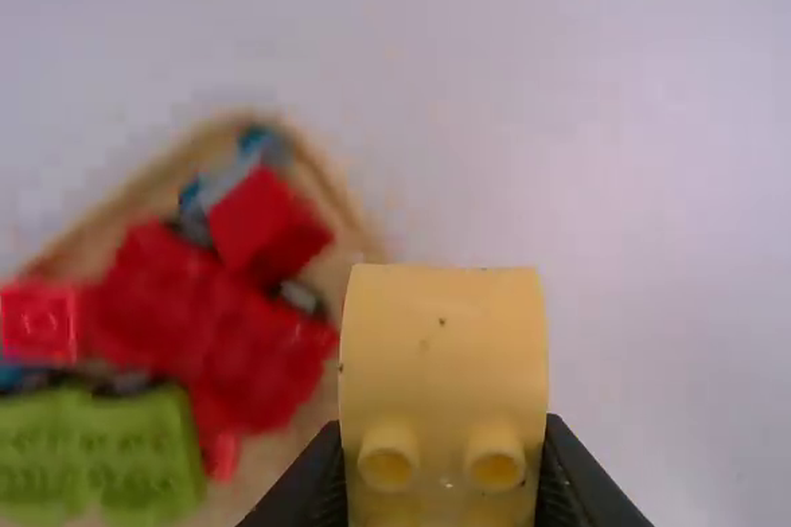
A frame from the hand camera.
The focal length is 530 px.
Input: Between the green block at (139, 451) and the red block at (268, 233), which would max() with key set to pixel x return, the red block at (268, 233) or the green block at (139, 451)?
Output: the red block
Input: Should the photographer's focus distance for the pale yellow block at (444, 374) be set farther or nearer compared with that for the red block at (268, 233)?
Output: nearer
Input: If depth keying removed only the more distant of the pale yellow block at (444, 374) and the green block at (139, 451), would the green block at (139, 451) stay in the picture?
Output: no
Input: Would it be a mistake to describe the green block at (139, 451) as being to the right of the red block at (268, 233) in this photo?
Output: yes
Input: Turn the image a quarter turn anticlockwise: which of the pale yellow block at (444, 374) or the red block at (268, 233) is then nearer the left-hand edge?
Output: the red block
